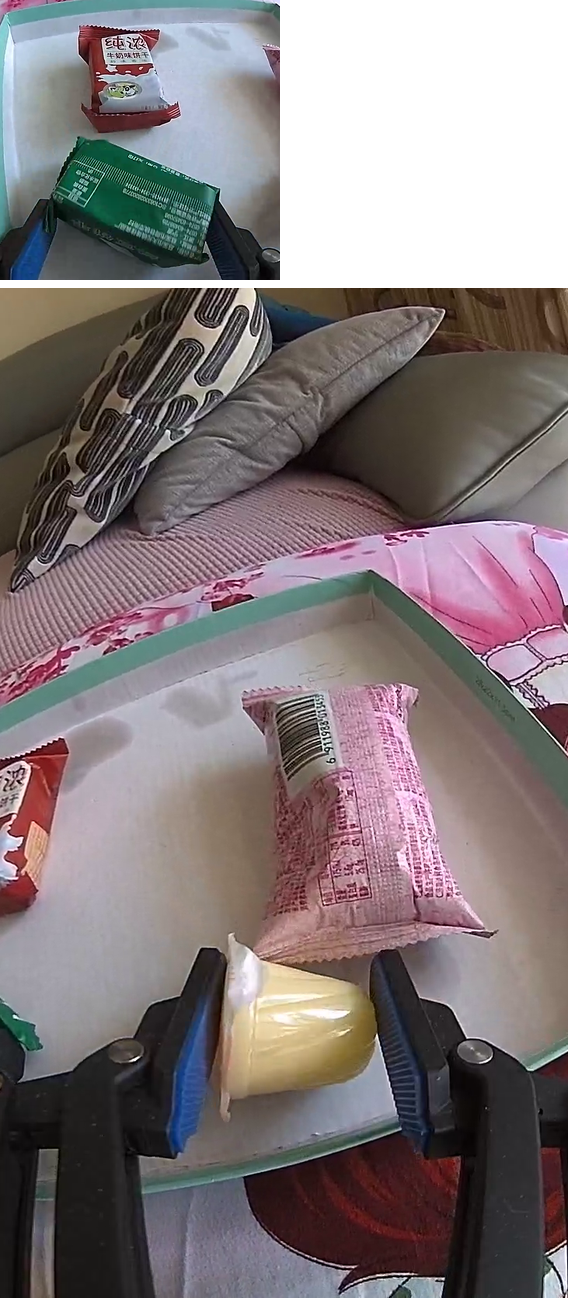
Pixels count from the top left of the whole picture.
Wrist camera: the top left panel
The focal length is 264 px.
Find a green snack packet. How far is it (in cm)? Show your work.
Pixel: (136, 206)
Edge pixels: (59, 173), (206, 236)
Size in the image = √((206 − 59)² + (236 − 173)²) = 160 px
Real size ≈ 6.5 cm
Depth = focal length × real size ÷ size in the image = 264 × 6.5 ÷ 160 = 10.7 cm
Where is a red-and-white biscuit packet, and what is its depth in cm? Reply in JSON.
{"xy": [124, 78], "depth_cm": 14.9}
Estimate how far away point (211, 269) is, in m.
0.118
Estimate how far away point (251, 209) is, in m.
0.137
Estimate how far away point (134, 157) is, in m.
0.111
